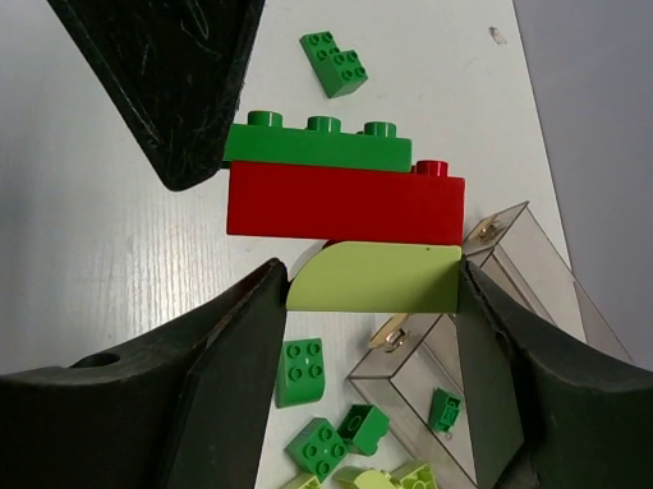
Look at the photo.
Operator: Considering the gripper fingers open to 0.02 meters, is the small green lego at column 317, row 448 narrow enough to fit between them? (Y/N)
Robot: N
Operator: To reach the long green brick at column 260, row 139 in this image, which way should the small green lego at column 317, row 448 go vertically?
Robot: up
Operator: Would getting the long green brick at column 260, row 139 to the small green lego at column 317, row 448 involve moving it closer to the camera or farther from the camera?
Robot: farther
